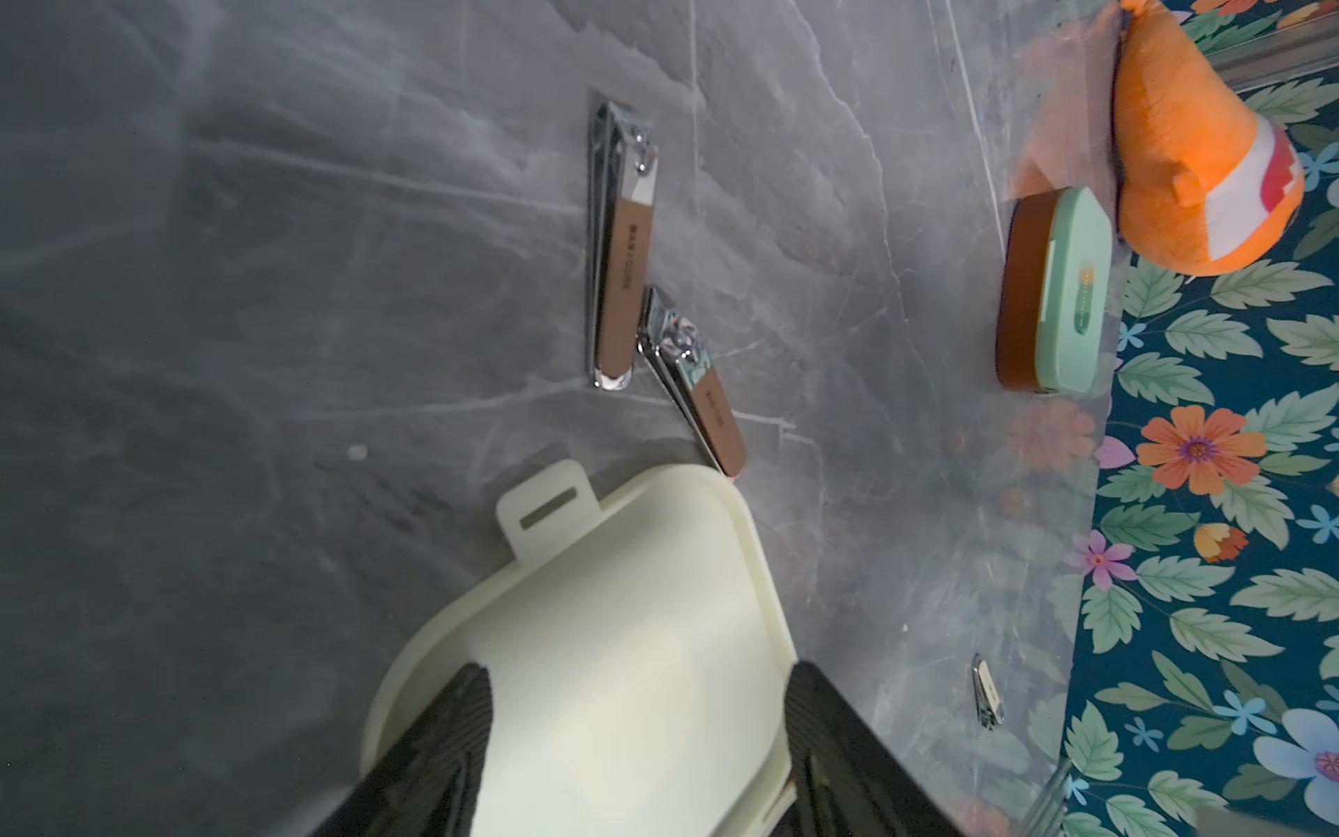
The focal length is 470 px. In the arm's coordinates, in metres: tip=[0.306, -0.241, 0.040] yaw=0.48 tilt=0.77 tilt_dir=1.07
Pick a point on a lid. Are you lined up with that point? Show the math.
Lid: pixel (615, 615)
Where the gripper would land if lowered straight down: (582, 635)
Offset right in the picture ≈ 0.010 m
Offset up in the picture ≈ 0.003 m
Picture right, in the arm's axes = (cos(yaw), sin(yaw)) = (cos(0.48), sin(0.48)) = (0.887, 0.462)
Picture up, in the arm's axes = (-sin(yaw), cos(yaw)) = (-0.462, 0.887)
Move = offset right × picture right + offset up × picture up = 0.010 × (0.887, 0.462) + 0.003 × (-0.462, 0.887) = (0.007, 0.007) m
New position = tip + move = (0.306, -0.241) + (0.007, 0.007) = (0.313, -0.234) m
Length of the move = √(0.007² + 0.007²) = 0.010 m
Lined up (within 0.02 m)? 0.010 < 0.02, so yes
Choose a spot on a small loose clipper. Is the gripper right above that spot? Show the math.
Small loose clipper: pixel (988, 692)
Where the gripper would land if lowered straight down: (582, 635)
Offset right in the picture ≈ 0.315 m
Offset up in the picture ≈ -0.138 m
Picture right, in the arm's axes = (cos(yaw), sin(yaw)) = (cos(0.48), sin(0.48)) = (0.887, 0.462)
Picture up, in the arm's axes = (-sin(yaw), cos(yaw)) = (-0.462, 0.887)
Move = offset right × picture right + offset up × picture up = 0.315 × (0.887, 0.462) + (-0.138) × (-0.462, 0.887) = (0.343, 0.023) m
New position = tip + move = (0.306, -0.241) + (0.343, 0.023) = (0.649, -0.218) m
Length of the move = √(0.343² + 0.023²) = 0.344 m
Lined up (within 0.02 m)? 0.344 ≥ 0.02, so no
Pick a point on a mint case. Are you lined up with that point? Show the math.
Mint case: pixel (1065, 291)
Where the gripper would land if lowered straight down: (582, 635)
Offset right in the picture ≈ 0.293 m
Offset up in the picture ≈ 0.107 m
Picture right, in the arm's axes = (cos(yaw), sin(yaw)) = (cos(0.48), sin(0.48)) = (0.887, 0.462)
Picture up, in the arm's axes = (-sin(yaw), cos(yaw)) = (-0.462, 0.887)
Move = offset right × picture right + offset up × picture up = 0.293 × (0.887, 0.462) + 0.107 × (-0.462, 0.887) = (0.210, 0.230) m
New position = tip + move = (0.306, -0.241) + (0.210, 0.230) = (0.516, -0.011) m
Length of the move = √(0.210² + 0.230²) = 0.311 m
Lined up (within 0.02 m)? 0.311 ≥ 0.02, so no
